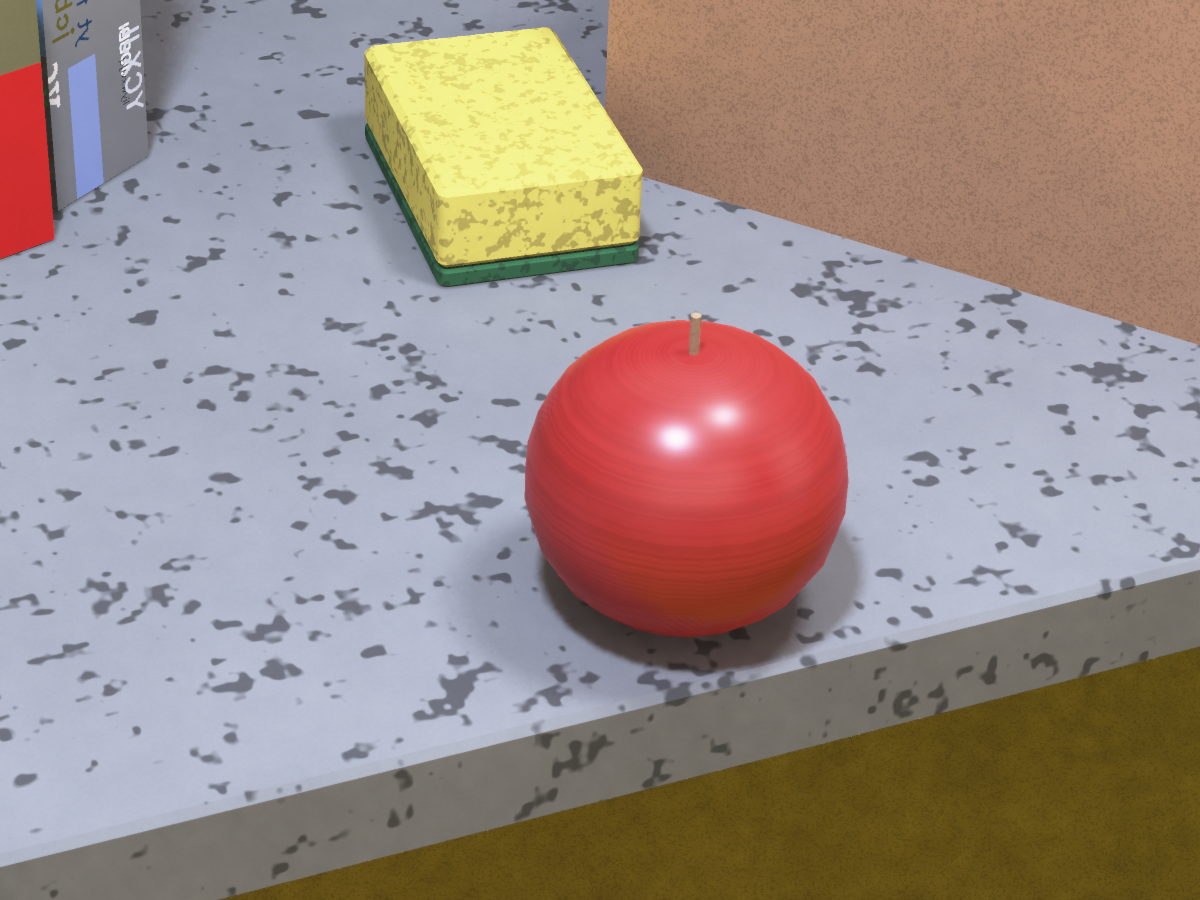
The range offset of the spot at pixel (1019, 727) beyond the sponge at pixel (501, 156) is 98 centimetres.
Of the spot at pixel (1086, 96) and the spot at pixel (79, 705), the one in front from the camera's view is the spot at pixel (79, 705).
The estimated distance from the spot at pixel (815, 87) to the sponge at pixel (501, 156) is 9 centimetres.
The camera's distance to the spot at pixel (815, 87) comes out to 87 centimetres.
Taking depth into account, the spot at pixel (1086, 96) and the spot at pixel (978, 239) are 6 centimetres apart.
